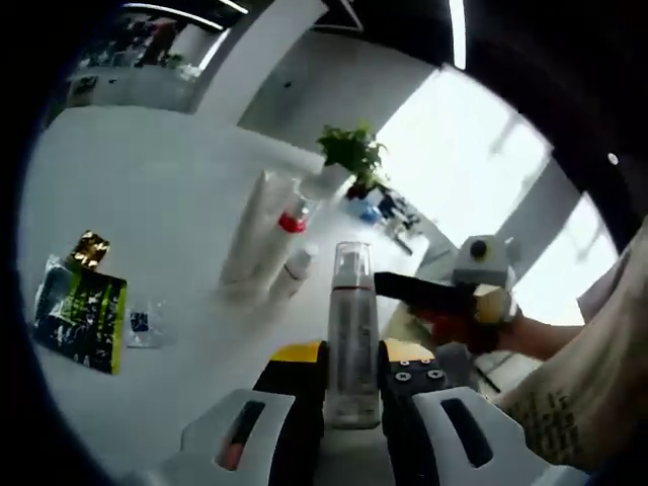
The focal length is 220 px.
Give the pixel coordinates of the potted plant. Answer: <352, 153>
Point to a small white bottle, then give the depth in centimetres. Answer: <297, 268>, 25.4cm
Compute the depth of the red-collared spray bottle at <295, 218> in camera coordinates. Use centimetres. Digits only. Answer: 25.6
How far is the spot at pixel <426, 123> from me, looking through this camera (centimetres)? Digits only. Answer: 194.8
